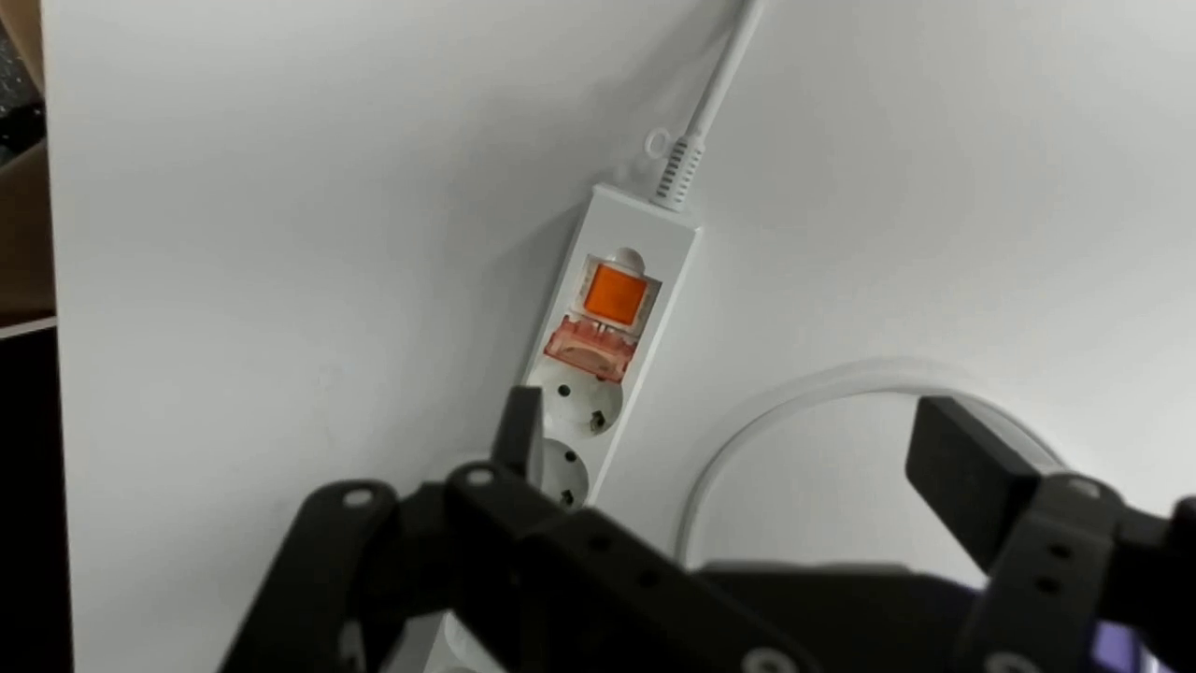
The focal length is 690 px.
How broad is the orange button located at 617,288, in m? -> 0.023m
